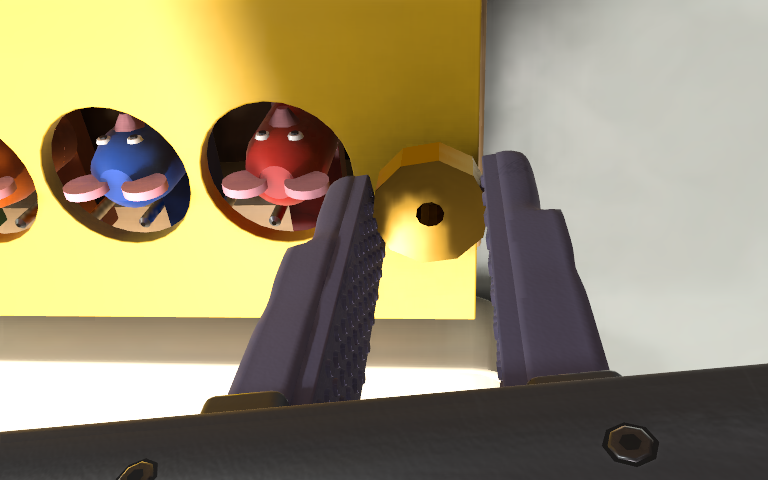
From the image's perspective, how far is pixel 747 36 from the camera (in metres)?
0.210

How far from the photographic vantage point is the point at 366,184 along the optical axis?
0.145 meters

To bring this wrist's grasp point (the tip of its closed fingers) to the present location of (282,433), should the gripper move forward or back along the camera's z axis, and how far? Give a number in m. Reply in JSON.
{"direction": "back", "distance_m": 0.085}

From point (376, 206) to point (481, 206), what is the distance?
0.080 ft

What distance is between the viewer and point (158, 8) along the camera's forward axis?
14.5 cm

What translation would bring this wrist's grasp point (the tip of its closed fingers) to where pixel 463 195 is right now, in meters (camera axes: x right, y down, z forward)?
(0.006, 0.000, -0.011)

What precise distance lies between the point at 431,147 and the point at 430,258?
27 mm

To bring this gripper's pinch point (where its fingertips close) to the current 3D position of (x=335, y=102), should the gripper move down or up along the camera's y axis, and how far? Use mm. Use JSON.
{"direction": "up", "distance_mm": 24}

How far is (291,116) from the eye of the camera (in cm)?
17.0

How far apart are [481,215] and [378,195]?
24mm

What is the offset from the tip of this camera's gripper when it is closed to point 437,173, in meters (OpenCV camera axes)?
(0.000, -0.005, -0.013)

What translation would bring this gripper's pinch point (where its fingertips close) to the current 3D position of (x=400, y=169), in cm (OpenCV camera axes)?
(-0.8, -0.6, -1.3)

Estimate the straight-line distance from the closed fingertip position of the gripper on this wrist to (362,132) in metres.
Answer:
0.025

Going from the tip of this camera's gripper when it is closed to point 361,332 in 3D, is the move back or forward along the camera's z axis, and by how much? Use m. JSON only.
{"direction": "back", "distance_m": 0.033}

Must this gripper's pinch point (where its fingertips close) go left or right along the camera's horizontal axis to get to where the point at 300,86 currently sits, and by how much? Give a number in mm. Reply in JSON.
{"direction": "left", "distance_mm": 32}

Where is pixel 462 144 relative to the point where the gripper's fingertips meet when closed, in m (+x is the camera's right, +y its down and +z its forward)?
(0.008, -0.014, 0.005)

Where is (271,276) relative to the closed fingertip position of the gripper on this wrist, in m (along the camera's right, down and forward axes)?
(-0.046, 0.021, 0.034)

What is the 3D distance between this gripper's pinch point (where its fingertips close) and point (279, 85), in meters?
0.047

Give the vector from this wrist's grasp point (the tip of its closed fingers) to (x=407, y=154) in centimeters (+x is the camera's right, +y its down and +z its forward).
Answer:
(-0.6, -1.0, -0.9)

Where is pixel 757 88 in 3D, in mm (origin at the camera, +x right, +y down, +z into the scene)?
(133, -54, 219)
